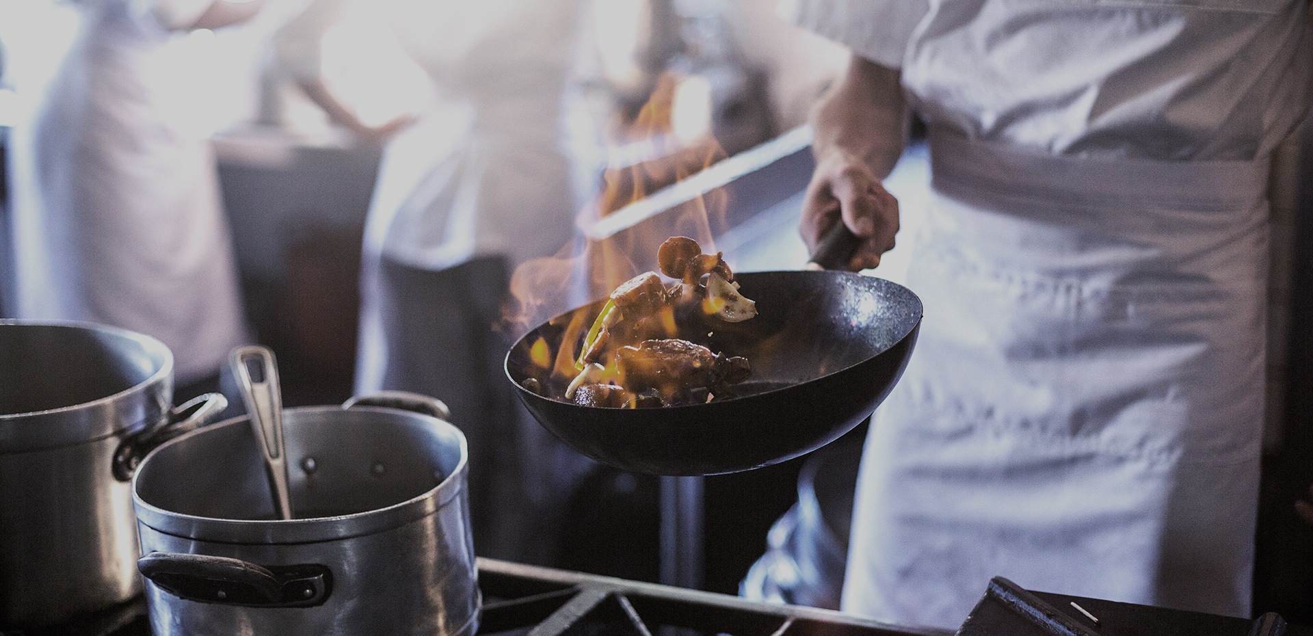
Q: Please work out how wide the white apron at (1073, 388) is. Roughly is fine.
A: around 367 millimeters
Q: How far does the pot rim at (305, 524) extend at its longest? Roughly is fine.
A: around 217 millimeters
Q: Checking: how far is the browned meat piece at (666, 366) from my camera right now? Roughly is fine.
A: around 972 millimeters
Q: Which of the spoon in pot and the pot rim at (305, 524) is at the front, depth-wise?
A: the pot rim
